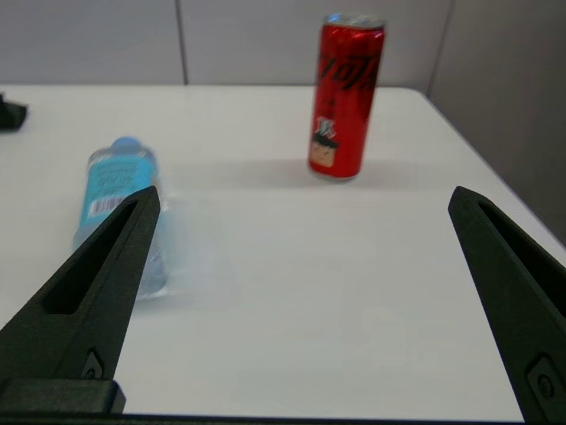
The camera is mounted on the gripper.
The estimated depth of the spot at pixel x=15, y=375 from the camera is 5.9 cm.
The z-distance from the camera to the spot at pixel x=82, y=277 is 8.5 cm.
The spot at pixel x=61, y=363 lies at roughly 6.3 cm from the camera.
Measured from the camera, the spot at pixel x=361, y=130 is 40.8 cm away.
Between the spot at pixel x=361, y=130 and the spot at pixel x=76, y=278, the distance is 36.3 cm.
